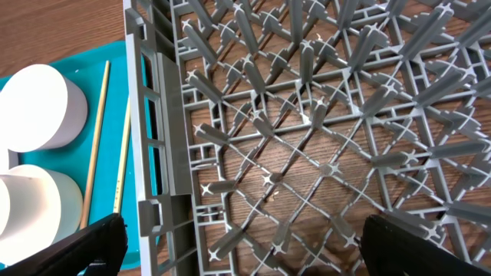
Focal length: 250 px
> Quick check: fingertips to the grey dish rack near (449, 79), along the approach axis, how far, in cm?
About 12.4cm.
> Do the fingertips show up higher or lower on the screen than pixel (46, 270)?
The fingertips are higher in the shot.
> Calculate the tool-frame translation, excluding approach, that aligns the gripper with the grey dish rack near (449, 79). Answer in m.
Move 0.161m right and 0.032m up.
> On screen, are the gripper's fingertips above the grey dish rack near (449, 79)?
No.
